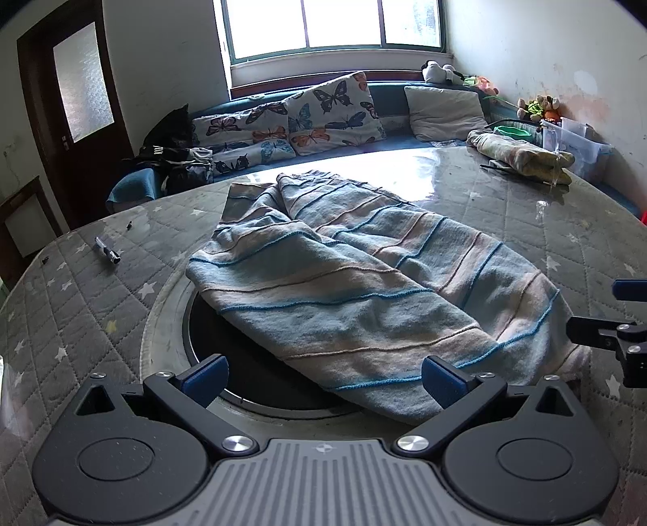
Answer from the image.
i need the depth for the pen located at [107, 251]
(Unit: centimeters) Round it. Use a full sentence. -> The estimated depth of the pen located at [107, 251] from the camera is 37 cm.
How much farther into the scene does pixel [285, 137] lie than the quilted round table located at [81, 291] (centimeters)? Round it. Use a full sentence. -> The additional distance from the camera to pixel [285, 137], beyond the quilted round table located at [81, 291], is 133 cm.
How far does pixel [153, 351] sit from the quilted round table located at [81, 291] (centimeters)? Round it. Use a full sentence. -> distance from the quilted round table located at [81, 291] to pixel [153, 351] is roughly 21 cm
